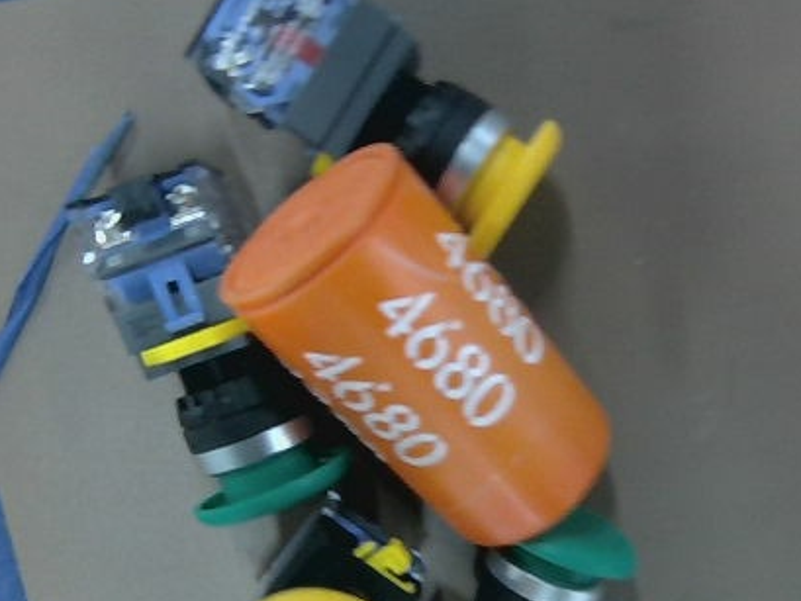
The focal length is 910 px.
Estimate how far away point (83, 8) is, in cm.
21.5
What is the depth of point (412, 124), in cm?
19.5
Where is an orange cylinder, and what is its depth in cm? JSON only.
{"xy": [418, 372], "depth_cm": 17.2}
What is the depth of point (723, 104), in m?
0.23
